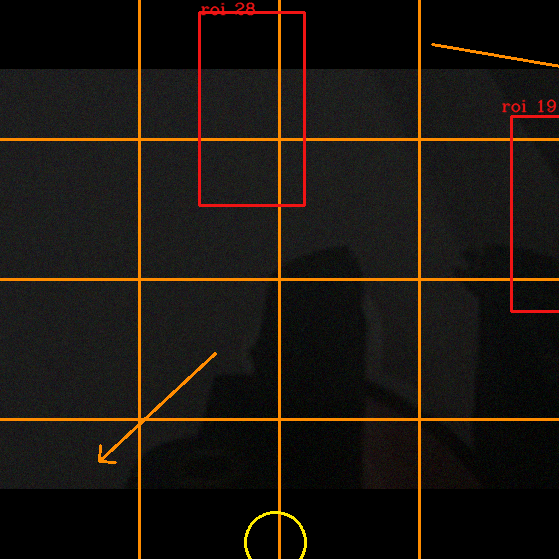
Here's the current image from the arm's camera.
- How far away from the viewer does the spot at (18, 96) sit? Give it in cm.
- 17.5 centimeters
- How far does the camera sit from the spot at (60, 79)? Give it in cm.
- 17.6 centimeters
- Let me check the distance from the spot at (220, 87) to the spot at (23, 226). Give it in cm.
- 4.3 centimeters
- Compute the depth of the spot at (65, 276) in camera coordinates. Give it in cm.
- 15.2 centimeters
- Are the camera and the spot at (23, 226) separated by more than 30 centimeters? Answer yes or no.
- no
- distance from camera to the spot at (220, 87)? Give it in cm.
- 17.0 centimeters
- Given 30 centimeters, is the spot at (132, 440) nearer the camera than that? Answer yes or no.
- yes
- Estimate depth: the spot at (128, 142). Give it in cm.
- 16.6 centimeters
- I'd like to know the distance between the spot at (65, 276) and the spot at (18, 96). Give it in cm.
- 4.3 centimeters
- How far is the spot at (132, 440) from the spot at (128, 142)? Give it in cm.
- 5.7 centimeters
